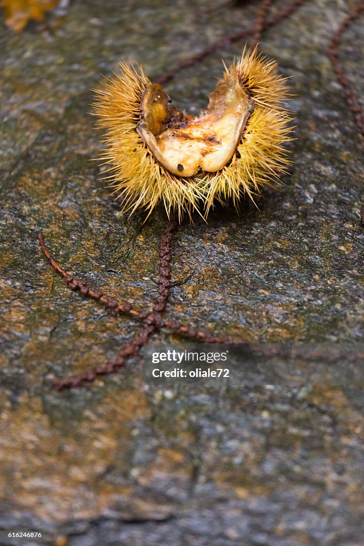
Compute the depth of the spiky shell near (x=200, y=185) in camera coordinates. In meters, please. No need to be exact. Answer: 0.32 meters.
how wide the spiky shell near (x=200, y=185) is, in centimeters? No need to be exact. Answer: 7 centimeters.
